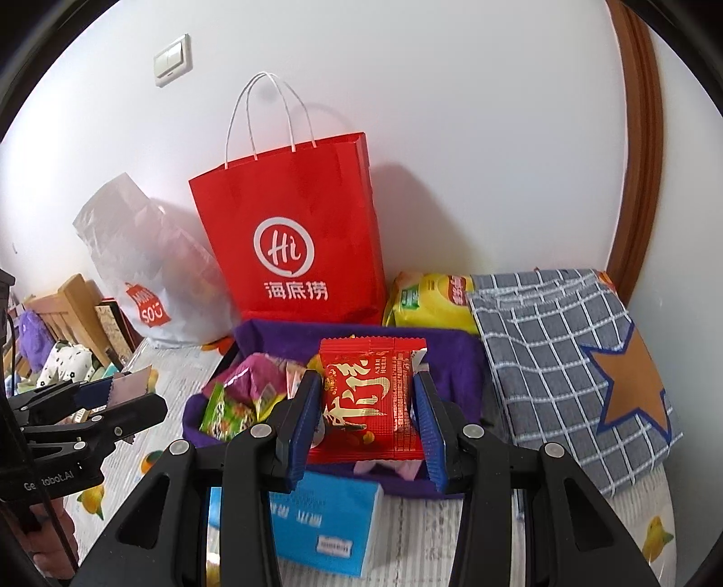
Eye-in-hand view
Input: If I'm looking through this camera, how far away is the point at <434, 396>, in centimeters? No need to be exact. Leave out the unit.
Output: 10
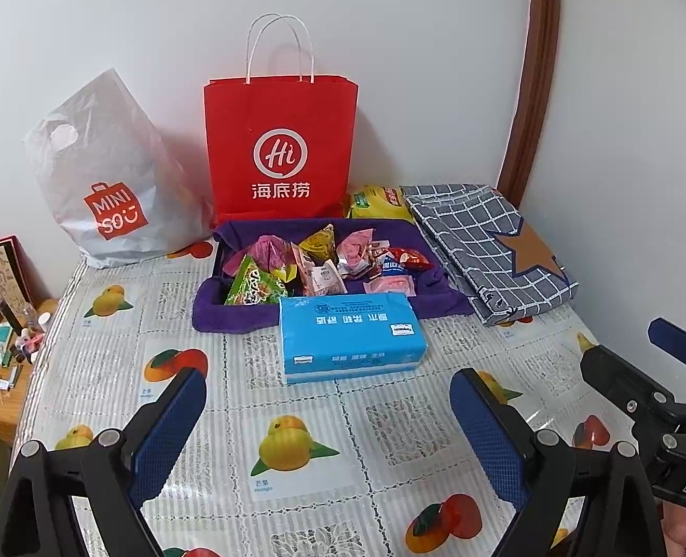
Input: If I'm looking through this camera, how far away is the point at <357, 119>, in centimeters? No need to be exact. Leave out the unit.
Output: 58
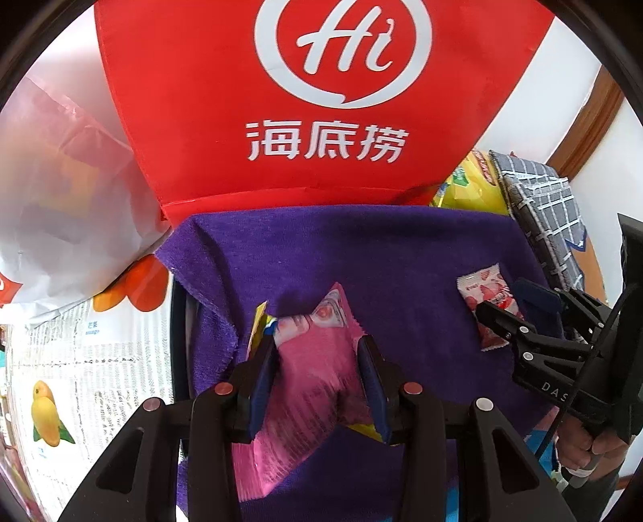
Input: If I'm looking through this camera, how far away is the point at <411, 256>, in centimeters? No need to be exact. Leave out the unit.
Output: 20
